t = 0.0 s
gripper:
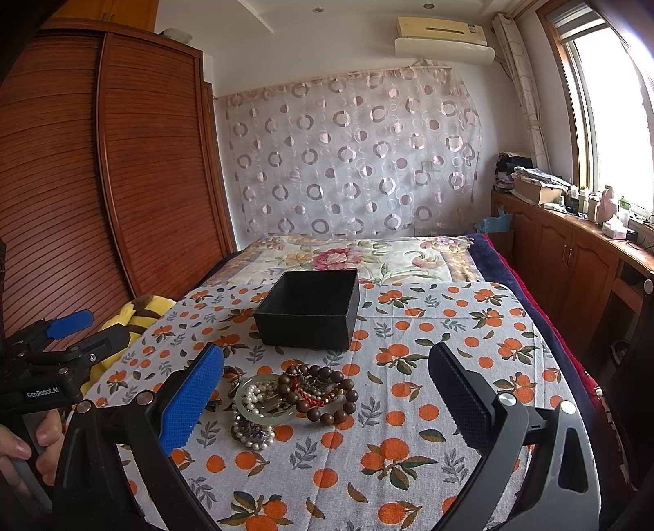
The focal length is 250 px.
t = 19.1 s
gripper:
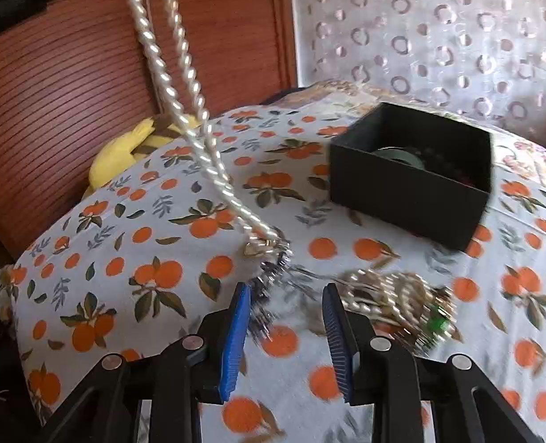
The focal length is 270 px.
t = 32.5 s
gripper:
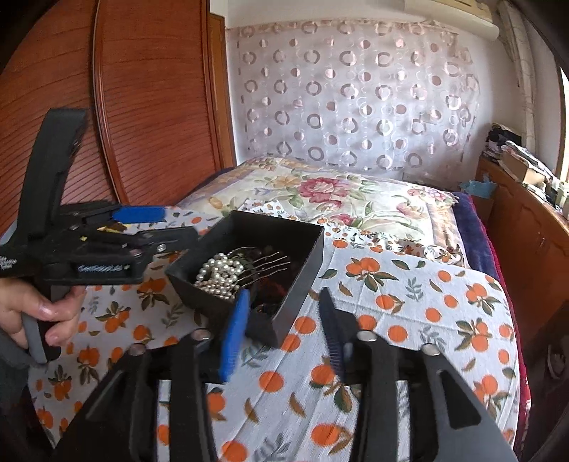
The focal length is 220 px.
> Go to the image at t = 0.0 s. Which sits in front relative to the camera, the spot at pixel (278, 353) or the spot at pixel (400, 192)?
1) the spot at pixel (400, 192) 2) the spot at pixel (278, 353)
2
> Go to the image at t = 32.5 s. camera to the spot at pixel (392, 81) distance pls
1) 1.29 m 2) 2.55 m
1
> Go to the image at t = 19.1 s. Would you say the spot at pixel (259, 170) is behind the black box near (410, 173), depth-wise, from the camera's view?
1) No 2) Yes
2
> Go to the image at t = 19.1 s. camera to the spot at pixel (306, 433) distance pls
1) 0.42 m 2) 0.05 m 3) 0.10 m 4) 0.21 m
3
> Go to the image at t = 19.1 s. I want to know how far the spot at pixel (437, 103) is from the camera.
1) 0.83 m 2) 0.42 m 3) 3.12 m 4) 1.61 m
4
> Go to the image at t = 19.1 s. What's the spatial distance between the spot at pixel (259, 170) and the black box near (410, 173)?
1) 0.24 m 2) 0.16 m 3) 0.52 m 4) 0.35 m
2
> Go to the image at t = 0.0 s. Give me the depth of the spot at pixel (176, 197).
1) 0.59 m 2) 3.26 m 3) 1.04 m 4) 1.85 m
3
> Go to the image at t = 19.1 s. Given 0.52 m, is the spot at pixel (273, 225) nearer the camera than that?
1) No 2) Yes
2
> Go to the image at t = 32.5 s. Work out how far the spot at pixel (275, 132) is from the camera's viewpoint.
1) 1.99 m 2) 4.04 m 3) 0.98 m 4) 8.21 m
1
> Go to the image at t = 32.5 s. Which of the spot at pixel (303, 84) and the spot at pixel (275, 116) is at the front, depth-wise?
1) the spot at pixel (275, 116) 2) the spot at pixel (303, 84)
2
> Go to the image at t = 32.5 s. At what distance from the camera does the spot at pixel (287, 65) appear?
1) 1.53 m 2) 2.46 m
1
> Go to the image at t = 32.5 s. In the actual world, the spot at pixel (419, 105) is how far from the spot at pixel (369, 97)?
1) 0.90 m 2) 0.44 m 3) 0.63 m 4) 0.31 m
2
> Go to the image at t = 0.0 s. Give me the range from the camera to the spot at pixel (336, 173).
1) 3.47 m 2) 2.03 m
2
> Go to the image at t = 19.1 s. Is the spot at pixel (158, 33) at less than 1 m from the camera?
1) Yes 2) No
1
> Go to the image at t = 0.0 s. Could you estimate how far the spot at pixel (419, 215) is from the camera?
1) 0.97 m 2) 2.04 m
2
